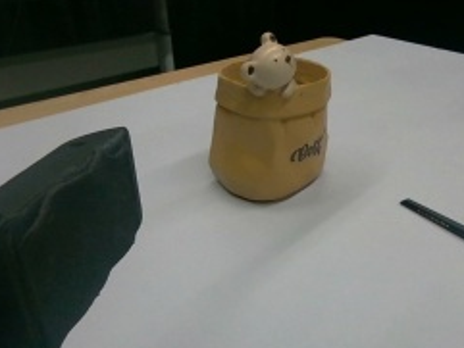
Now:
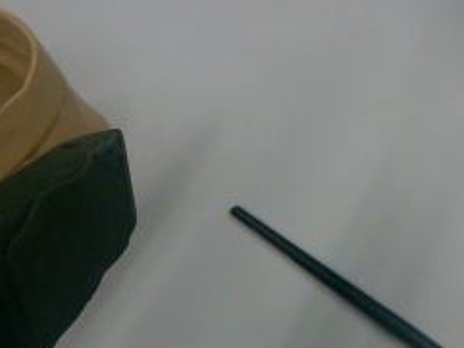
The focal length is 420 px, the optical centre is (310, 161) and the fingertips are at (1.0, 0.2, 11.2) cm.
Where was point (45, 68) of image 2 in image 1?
[328, 83]
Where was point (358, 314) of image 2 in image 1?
out of view
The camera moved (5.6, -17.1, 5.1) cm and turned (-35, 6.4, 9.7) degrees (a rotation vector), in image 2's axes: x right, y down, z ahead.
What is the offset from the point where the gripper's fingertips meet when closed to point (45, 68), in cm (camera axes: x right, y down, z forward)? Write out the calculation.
Same point in image 1: (328, 83)
Lens distortion: small
Corrected for the turn = (328, 83) rotated by (35, -6.4, -9.7) degrees = (230, -265)
Shift in y = -265 - 68 = -333 px
Pixels from centre = -265 - 161 = -426 px
Depth = (focal length × move down - pixels from centre × move ahead) / shift = (420 × (-17.1) - (-426) × 5.1) / (-333) = (-7182 - (-2172.6)) / (-333) = -5009.4 / (-333) = 15.0 cm
Right of the camera ≈ -9.6 cm
Down from the camera ≈ -3.4 cm
From the fingertips = (right, down, depth) - fingertips = (-9.6, -3.4, 15.0) - (1.0, 0.2, 11.2) = (-10.6, -3.6, 3.8) cm
If I closed now, would that point be between the fingertips? no
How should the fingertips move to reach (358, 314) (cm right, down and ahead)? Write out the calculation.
Same point in image 1: out of view, so can't triangulate
Estimated depth ≈ 17.9 cm
Right of the camera = (x - centre x) × depth / focal length = (358 - 310) × 17.9 / 420 = 2.0 cm
Down from the camera = (y - centre y) × depth / focal length = (314 - 161) × 17.9 / 420 = 6.5 cm
From the fingertips = (right, down, depth) - fingertips = (2.0, 6.5, 17.9) - (1.0, 0.2, 11.2) = (1.0, 6.3, 6.7) cm
If I closed now, would that point be between the fingertips? no
